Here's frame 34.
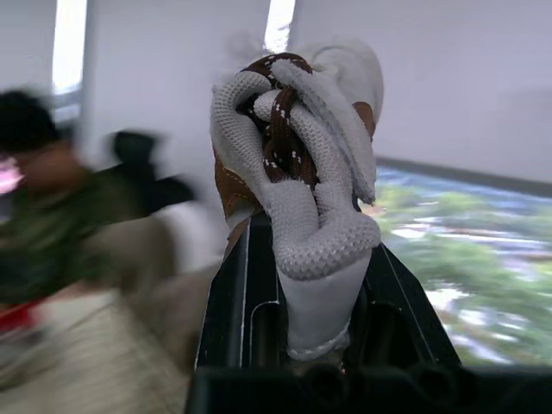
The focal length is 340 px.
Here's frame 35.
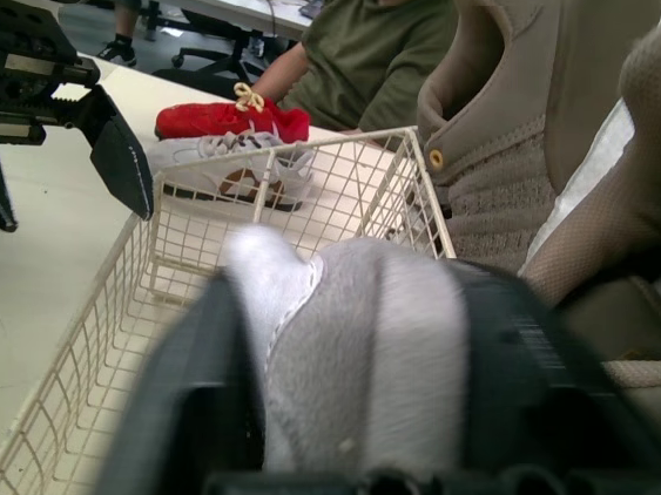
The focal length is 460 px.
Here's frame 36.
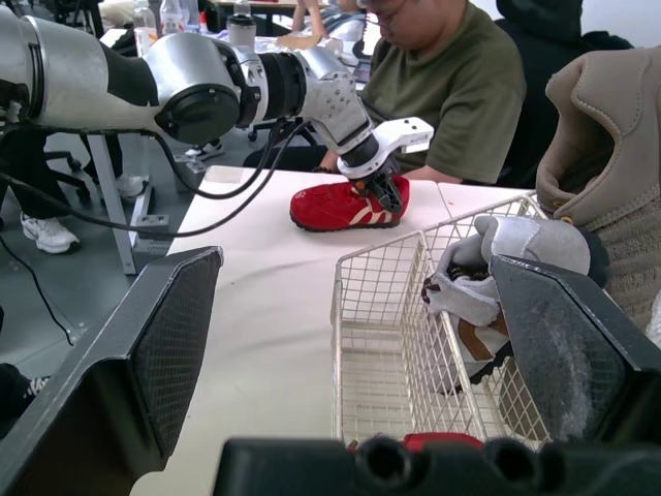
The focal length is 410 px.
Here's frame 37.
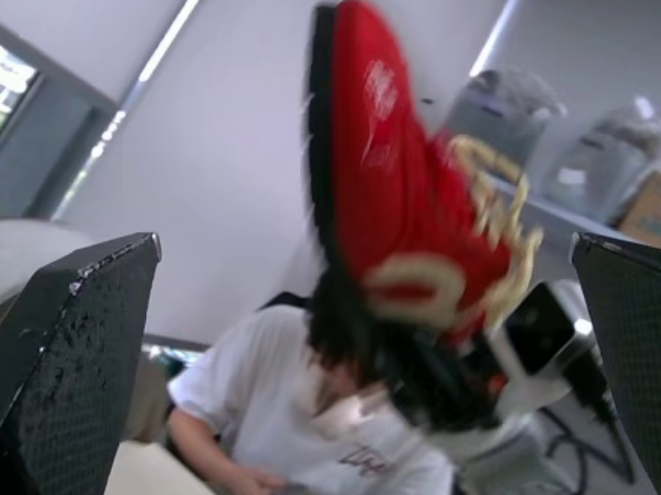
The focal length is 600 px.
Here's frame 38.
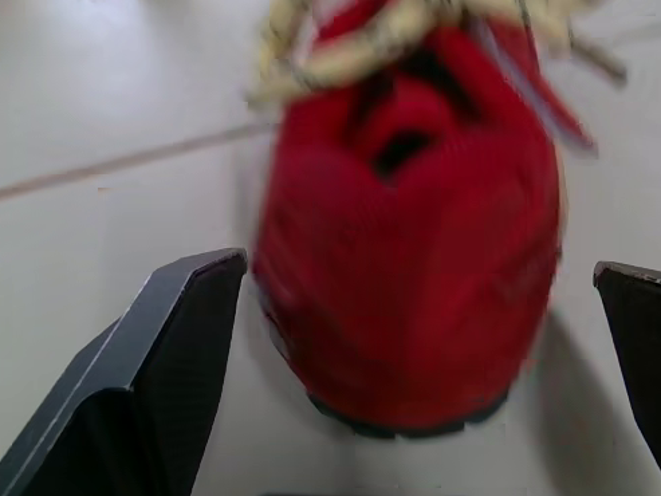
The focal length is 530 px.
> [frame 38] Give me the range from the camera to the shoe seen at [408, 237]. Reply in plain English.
The shoe seen at [408, 237] has a depth from the camera of 8.6 centimetres.
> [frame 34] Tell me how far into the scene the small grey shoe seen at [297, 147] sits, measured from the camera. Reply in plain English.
The small grey shoe seen at [297, 147] lies at roughly 7.1 centimetres from the camera.
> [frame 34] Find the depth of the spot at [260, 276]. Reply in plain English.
The image puts the spot at [260, 276] at a depth of 6.2 centimetres.
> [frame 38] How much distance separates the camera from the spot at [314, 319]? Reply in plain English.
The distance between the camera and the spot at [314, 319] comes out to 9.5 centimetres.
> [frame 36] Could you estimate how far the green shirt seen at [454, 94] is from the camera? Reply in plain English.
From the lens, the green shirt seen at [454, 94] is about 88.0 centimetres away.
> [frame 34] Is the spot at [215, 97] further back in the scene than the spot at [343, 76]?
no
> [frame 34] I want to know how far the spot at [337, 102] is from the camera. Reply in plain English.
Judging by eye, the spot at [337, 102] is 7.2 centimetres from the camera.
